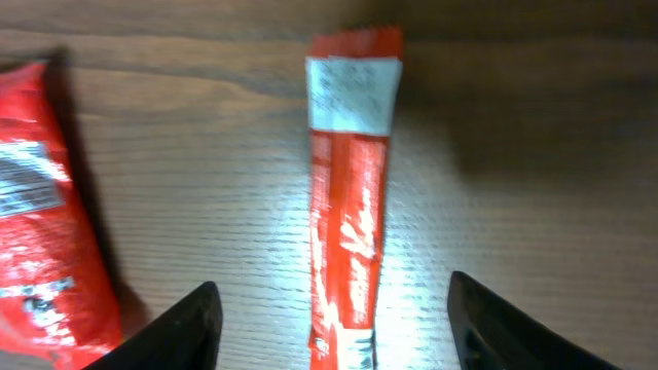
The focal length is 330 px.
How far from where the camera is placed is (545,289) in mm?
129

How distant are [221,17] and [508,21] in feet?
0.332

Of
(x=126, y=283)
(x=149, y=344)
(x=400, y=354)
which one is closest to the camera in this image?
(x=149, y=344)

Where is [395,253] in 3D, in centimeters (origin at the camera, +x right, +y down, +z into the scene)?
(2.9, 2.9, 13.8)

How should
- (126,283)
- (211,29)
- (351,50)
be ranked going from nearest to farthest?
(351,50)
(211,29)
(126,283)

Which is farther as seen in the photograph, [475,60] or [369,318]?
[369,318]

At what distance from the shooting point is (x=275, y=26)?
123 millimetres

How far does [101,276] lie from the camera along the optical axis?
166 mm

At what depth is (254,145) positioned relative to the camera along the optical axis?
0.138 metres

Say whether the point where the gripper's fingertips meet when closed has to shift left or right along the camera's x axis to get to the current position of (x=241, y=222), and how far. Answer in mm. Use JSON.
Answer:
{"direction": "left", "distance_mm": 38}

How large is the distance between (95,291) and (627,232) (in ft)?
0.745

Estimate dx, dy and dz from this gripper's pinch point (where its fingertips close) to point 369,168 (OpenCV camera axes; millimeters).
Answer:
(15, -40, 22)

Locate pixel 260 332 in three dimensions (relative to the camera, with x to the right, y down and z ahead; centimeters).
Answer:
(-3.3, 7.4, 16.6)

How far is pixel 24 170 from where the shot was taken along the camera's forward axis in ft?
0.460

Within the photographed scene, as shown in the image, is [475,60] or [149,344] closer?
[149,344]

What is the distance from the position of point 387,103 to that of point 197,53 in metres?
0.079

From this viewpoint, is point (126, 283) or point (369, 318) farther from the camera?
point (126, 283)

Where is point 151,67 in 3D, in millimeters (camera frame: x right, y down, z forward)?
(-73, -48, 138)

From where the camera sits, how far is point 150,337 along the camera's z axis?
6.5 cm

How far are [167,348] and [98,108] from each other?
5.06 inches

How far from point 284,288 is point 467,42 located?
0.125m

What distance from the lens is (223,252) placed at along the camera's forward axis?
0.157 metres

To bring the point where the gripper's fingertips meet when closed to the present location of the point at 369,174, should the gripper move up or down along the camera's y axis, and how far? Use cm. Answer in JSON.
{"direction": "up", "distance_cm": 3.8}

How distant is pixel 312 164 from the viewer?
0.123m

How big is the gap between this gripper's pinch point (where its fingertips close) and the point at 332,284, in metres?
0.042

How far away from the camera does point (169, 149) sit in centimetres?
14.7

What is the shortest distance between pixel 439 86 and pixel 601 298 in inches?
3.99
